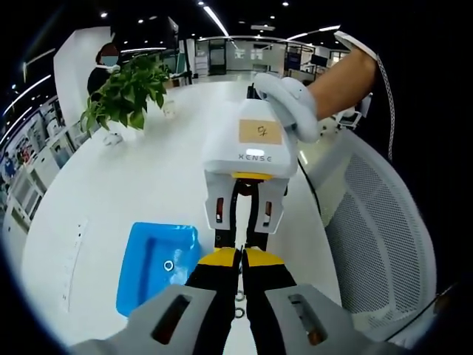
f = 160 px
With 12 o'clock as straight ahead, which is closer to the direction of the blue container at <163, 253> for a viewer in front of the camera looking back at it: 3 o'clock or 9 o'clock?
3 o'clock.
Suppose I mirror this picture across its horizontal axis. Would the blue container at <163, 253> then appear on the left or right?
Left.
